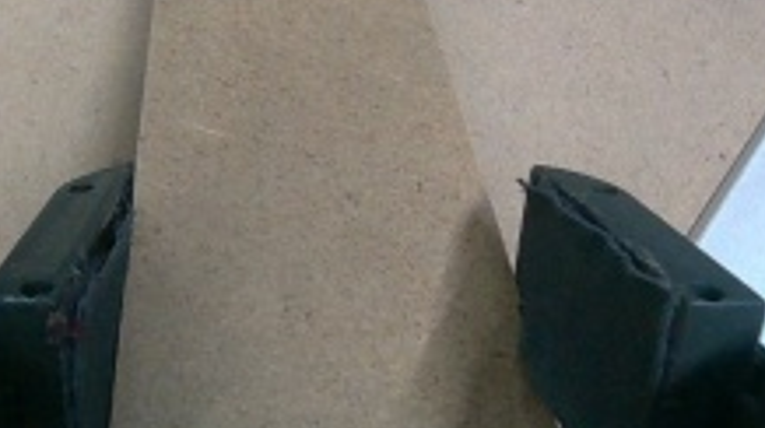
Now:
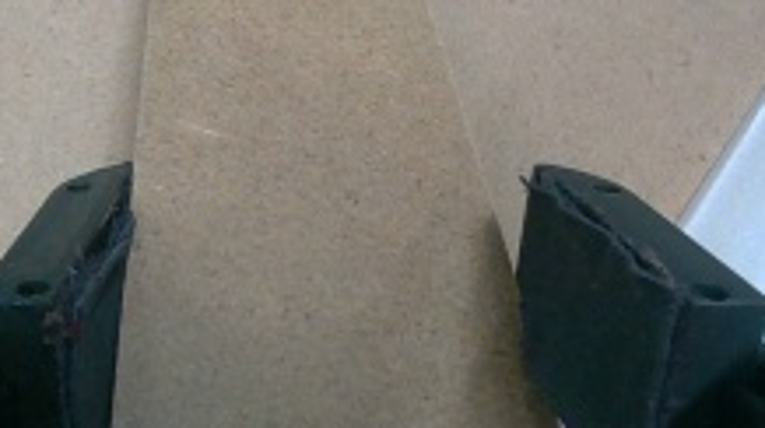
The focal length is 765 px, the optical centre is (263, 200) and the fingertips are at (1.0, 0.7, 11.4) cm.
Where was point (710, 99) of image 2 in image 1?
[729, 98]
